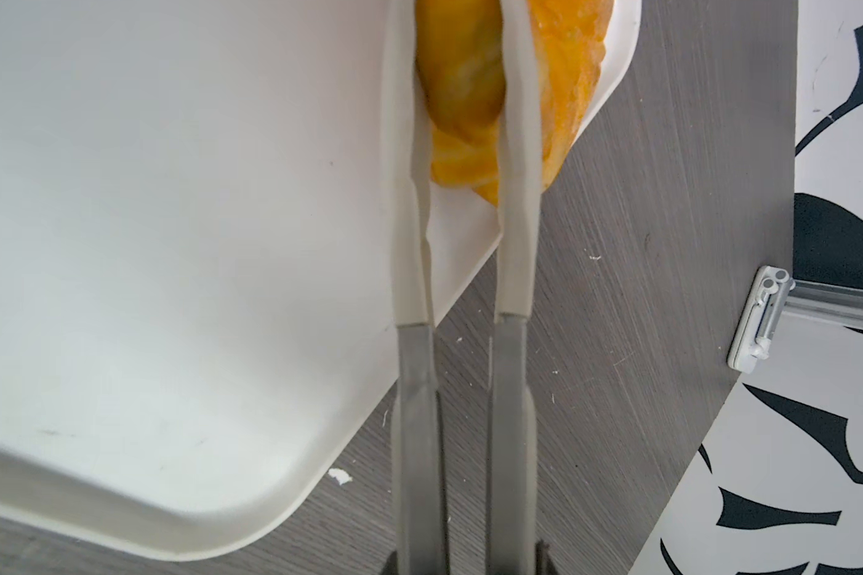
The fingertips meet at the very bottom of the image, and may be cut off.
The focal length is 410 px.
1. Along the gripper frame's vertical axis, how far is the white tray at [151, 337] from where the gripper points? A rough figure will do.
The up/down offset of the white tray at [151, 337] from the tool axis, in the gripper's own frame, is 0.03 m up.
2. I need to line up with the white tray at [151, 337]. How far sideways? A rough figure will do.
The lateral offset of the white tray from the gripper fingertips is 0.10 m left.
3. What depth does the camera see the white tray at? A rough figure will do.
The white tray lies at roughly 0.13 m from the camera.
